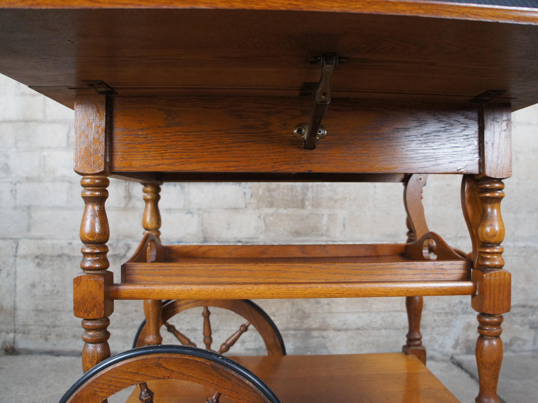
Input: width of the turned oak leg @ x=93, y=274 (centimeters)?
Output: 4.7 cm.
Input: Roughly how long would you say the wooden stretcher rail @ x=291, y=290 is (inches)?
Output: 19.7 in.
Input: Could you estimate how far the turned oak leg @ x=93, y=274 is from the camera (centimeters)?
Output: 74.5 cm.
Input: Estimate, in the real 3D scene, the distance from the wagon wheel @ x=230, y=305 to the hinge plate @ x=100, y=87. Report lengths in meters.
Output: 0.560 m.
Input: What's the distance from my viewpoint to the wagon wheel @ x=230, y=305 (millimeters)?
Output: 1129 mm.
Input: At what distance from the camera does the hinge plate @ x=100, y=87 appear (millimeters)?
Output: 727 mm.
